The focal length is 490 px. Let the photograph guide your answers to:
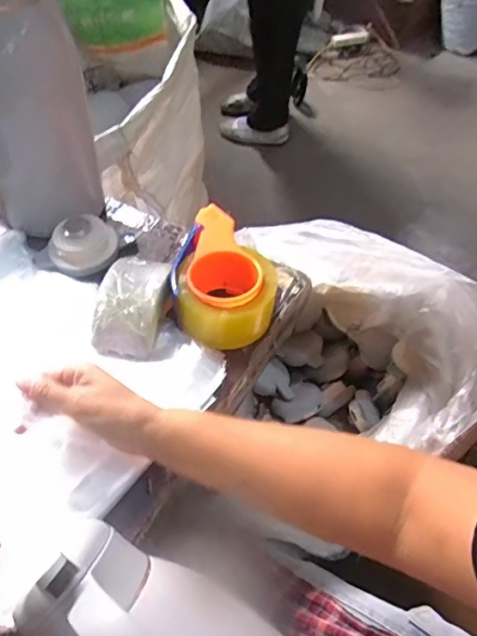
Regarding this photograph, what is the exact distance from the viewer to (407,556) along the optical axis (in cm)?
34.2

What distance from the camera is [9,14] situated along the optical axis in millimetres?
517

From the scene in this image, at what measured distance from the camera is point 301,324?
2.934ft

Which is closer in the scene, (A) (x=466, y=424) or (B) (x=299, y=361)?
(A) (x=466, y=424)

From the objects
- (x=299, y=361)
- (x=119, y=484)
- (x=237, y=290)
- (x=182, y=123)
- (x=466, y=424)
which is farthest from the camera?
(x=182, y=123)

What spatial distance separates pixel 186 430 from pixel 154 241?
341 mm

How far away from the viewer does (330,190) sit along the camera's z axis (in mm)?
2045

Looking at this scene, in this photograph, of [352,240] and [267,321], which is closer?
[267,321]

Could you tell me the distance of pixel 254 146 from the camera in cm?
213.7

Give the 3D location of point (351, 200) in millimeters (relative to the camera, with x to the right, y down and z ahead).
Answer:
(404, -416, 1995)

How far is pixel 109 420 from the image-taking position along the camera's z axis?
0.384m

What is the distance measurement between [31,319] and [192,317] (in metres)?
0.193

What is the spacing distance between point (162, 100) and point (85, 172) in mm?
302

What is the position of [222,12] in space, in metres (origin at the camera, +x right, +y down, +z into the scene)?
(-0.099, -1.412, 2.606)

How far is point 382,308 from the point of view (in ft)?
2.309

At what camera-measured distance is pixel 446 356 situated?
0.725m

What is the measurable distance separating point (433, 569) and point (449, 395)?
0.417 m

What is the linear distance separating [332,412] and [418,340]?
8.44 inches

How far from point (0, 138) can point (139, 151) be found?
29.5 centimetres

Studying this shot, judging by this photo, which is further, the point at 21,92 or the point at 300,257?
the point at 300,257

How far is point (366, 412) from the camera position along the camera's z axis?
2.737 ft

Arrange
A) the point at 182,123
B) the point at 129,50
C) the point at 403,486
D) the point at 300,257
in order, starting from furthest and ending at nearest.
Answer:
the point at 129,50, the point at 182,123, the point at 300,257, the point at 403,486

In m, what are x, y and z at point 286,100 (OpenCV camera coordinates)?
(0.183, -0.878, 2.271)
